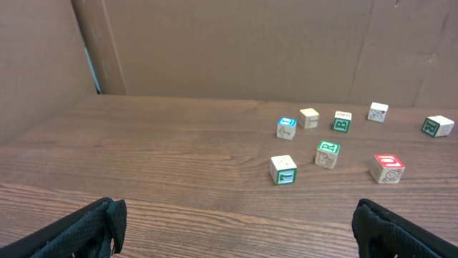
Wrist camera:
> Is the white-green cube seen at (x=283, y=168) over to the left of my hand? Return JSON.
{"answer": false}
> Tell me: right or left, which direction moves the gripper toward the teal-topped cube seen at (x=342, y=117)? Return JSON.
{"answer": "right"}
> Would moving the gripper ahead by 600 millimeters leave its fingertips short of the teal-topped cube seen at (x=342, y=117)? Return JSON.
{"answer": false}
